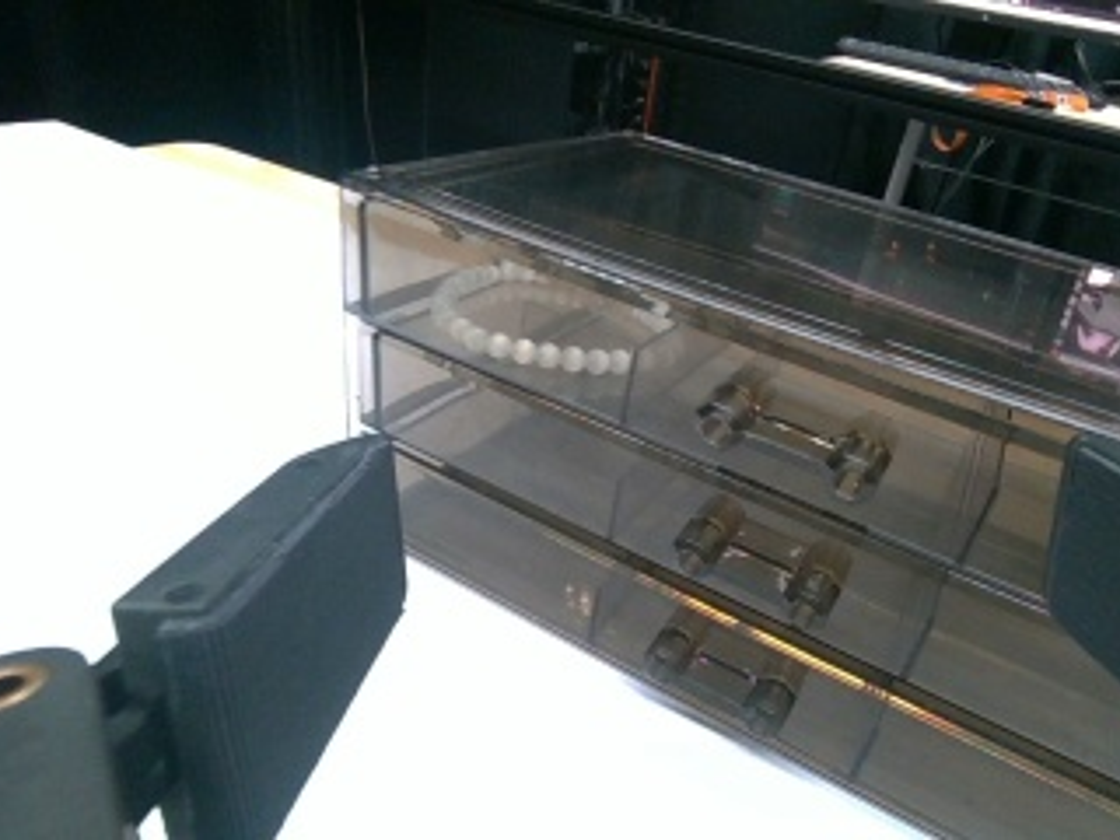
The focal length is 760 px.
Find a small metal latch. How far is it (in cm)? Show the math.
Pixel: (785, 568)
Endpoints: (686, 524), (839, 593)
Span in the image = sqrt((839 - 686)^2 + (593 - 524)^2) = 168 px
Physical span: about 3.5 cm
Distance from the camera = focal length * physical span / span in the image = 760 * 3.5 / 168 = 15.8 cm
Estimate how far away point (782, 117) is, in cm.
171.7
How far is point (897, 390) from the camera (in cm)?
13.8
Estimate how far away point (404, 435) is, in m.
0.201
